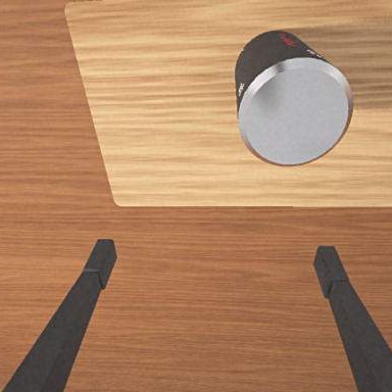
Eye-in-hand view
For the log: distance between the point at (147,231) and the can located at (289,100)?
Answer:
0.280 m
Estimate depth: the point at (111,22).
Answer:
0.266 m
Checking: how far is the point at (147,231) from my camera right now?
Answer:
0.404 m
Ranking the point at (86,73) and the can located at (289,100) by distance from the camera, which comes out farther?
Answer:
the point at (86,73)
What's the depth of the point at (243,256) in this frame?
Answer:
0.416 m
